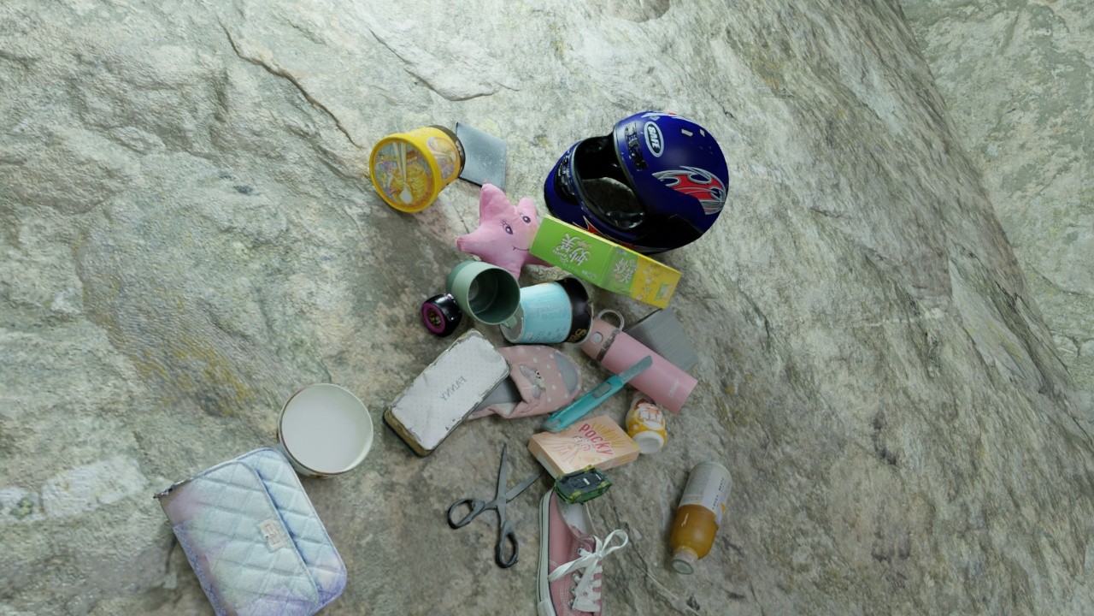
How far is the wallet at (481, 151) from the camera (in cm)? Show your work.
Opposite edges: (457, 122), (502, 190)
Actual size ≈ 13.9 cm
Size in the image = √((502 - 457)² + (190 - 122)²) = 82 px
Focal length ≈ 780 px
Depth = focal length · actual size / size in the image = 780 · 13.9 / 82 = 132.2 cm
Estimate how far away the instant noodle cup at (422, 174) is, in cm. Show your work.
Opposite edges: (369, 168), (462, 168)
Actual size ≈ 14.3 cm
Size in the image = 462 - 369 = 93 px
Depth = focal length · actual size / size in the image = 780 · 14.3 / 93 = 119.9 cm
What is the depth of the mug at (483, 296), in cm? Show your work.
Opposite edges: (446, 291), (519, 291)
Actual size ≈ 10.8 cm
Size in the image = 519 - 446 = 73 px
Depth = focal length · actual size / size in the image = 780 · 10.8 / 73 = 115.4 cm
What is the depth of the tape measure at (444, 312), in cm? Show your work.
Opposite edges: (428, 298), (450, 334)
Actual size ≈ 6.1 cm
Size in the image = √((450 - 428)² + (334 - 298)²) = 42 px
Depth = focal length · actual size / size in the image = 780 · 6.1 / 42 = 113.3 cm
